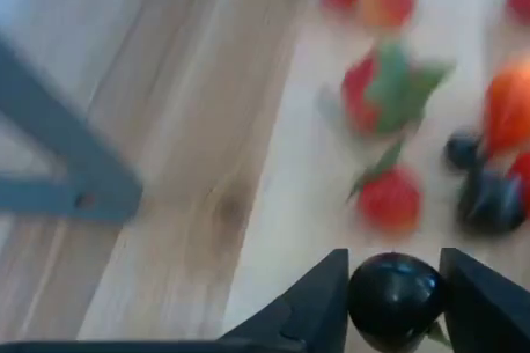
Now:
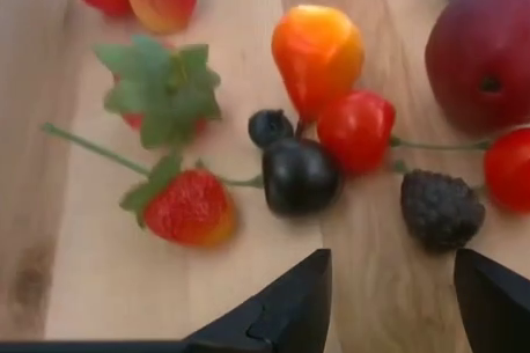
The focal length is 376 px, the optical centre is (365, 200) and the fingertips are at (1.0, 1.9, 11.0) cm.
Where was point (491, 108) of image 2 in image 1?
out of view
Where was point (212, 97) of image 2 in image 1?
[422, 105]
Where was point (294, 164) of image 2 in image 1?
[492, 195]
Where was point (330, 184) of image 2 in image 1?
[517, 220]
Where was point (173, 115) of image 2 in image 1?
[398, 114]
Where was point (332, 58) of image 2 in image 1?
out of view
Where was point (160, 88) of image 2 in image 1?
[396, 92]
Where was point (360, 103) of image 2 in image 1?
out of view
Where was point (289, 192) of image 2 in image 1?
[479, 215]
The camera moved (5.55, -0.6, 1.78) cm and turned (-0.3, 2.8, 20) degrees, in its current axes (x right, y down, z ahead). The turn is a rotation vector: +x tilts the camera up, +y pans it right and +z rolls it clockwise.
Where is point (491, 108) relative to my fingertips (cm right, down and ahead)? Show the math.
Match in image 1: out of view, so can't triangulate
Depth by eye ≈ 11.1 cm
Right of the camera = (x - centre x) · depth / focal length = (491 - 365) · 11.1 / 376 = 3.7 cm
Down from the camera = (y - centre y) · depth / focal length = (108 - 200) · 11.1 / 376 = -2.7 cm
From the fingertips = (right, down, depth) - fingertips = (3.7, -2.7, 11.1) - (1.0, 1.9, 11.0) = (2.7, -4.6, 0.1) cm
Between the fingers? no
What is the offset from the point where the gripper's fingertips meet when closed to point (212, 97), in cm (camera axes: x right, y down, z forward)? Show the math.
Match in image 1: (422, 105)
Lens distortion: small
With the camera's turn undone = (422, 105) rotated by (0.3, -2.8, -20) degrees = (368, 93)
Parallax in x = 368 - 212 = 156 px
Pixels from centre = 368 - 365 = 3 px
Depth = (focal length · move right - pixels from centre · move ahead) / parallax = (376 · 5.55 - 3 · 1.78) / 156 = (2086.8 - 5.34) / 156 = 2081.46 / 156 = 13.3 cm
Right of the camera = (x - centre x) · depth / focal length = (212 - 365) · 13.3 / 376 = -5.4 cm
Down from the camera = (y - centre y) · depth / focal length = (97 - 200) · 13.3 / 376 = -3.6 cm
From the fingertips = (right, down, depth) - fingertips = (-5.4, -3.6, 13.3) - (1.0, 1.9, 11.0) = (-6.4, -5.5, 2.3) cm
Between the fingers? no
